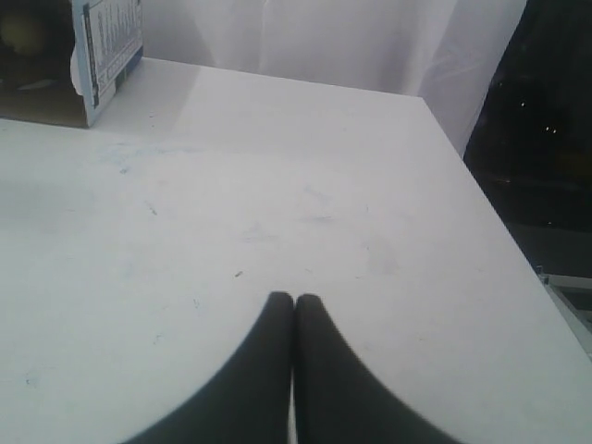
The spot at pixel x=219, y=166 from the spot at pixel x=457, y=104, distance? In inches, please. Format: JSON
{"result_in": 20.0}
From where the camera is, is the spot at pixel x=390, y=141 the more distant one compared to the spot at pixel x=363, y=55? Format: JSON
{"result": false}
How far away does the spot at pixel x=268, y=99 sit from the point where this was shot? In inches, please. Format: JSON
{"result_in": 25.0}
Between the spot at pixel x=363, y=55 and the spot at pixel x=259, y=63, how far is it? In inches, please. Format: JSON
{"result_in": 6.6}
